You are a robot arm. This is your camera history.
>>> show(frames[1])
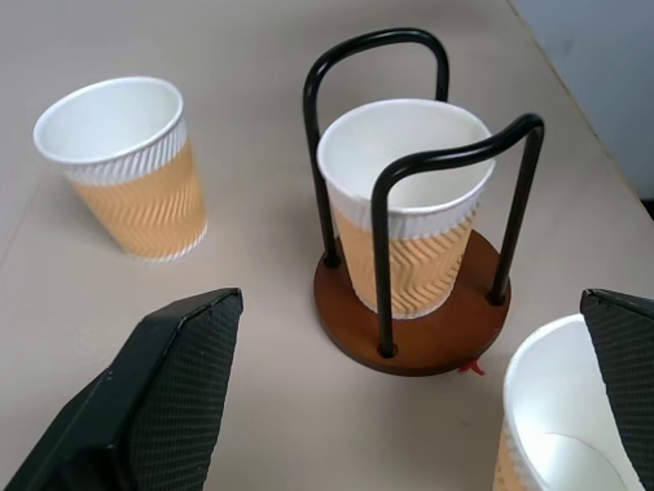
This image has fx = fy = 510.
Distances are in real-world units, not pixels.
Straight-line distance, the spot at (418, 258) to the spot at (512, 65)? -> Estimated: 10.8 inches.
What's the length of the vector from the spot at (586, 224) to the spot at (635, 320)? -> roughly 9.5 inches
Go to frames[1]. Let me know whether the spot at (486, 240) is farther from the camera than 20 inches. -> no
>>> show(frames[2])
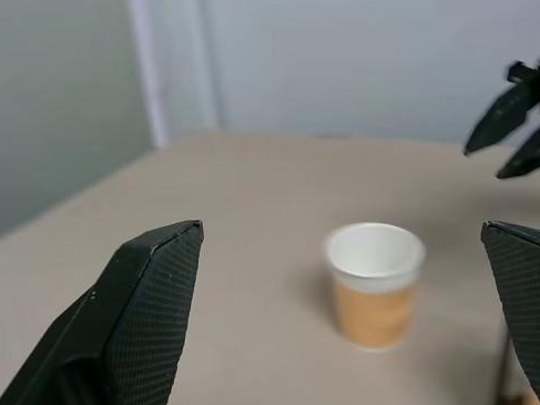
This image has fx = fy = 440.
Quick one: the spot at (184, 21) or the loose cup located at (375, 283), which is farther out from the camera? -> The spot at (184, 21) is the farther one.
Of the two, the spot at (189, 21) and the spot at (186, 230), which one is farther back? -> That would be the spot at (189, 21).
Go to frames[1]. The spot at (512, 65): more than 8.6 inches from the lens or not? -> yes
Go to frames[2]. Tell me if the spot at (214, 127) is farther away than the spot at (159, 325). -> yes
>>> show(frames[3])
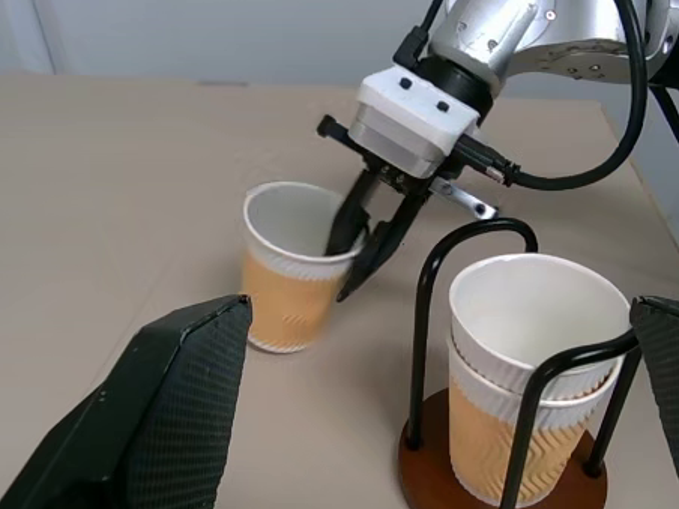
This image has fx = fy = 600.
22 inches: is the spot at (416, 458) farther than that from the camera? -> no
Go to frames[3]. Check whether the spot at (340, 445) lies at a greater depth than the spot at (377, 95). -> yes
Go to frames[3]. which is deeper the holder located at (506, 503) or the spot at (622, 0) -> The spot at (622, 0) is more distant.
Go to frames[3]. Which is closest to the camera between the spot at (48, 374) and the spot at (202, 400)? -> The spot at (202, 400) is in front.
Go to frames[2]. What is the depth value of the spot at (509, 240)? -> Roughly 3.5 inches.
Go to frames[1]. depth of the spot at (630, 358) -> Around 3.2 inches.
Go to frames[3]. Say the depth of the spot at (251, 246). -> It's about 12.9 inches away.
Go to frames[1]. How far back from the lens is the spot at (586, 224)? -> Depth: 11.7 inches.
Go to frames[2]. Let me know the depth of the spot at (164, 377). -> I'd say 3.1 inches.
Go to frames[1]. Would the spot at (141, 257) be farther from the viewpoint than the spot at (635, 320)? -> yes
